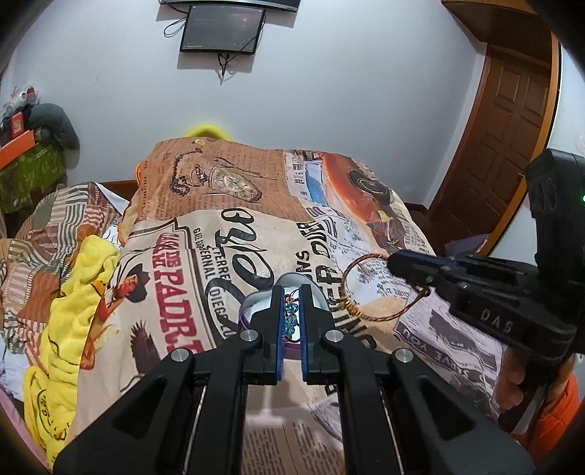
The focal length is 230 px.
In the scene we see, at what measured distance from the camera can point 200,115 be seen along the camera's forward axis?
3.468 feet

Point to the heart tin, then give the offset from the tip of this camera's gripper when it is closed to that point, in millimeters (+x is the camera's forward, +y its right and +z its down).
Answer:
(252, 305), offset (100, -43, 40)

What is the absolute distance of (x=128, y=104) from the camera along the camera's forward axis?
0.844m

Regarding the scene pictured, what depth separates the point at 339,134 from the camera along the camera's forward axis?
4.519 feet

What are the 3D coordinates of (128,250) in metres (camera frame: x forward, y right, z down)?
(0.306, -0.278, 0.025)

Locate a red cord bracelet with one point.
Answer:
(290, 315)

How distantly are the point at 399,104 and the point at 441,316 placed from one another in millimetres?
1576

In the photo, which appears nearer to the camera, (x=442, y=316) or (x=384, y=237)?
(x=442, y=316)

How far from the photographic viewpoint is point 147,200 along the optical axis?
1.320ft

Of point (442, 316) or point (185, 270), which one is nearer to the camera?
point (185, 270)

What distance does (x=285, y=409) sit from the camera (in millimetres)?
158

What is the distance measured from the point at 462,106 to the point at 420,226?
4.205ft

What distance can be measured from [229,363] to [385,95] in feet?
5.542

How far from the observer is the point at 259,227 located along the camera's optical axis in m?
0.364

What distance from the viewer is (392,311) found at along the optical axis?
26.3 centimetres

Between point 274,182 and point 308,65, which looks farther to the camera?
point 308,65

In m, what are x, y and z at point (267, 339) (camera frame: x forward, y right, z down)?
(0.080, -0.010, 0.040)

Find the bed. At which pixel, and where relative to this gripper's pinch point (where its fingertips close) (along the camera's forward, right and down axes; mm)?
(365, 204), offset (502, 213, -126)

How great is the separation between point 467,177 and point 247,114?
187.5 centimetres

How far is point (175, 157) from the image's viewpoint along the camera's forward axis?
44.6 cm
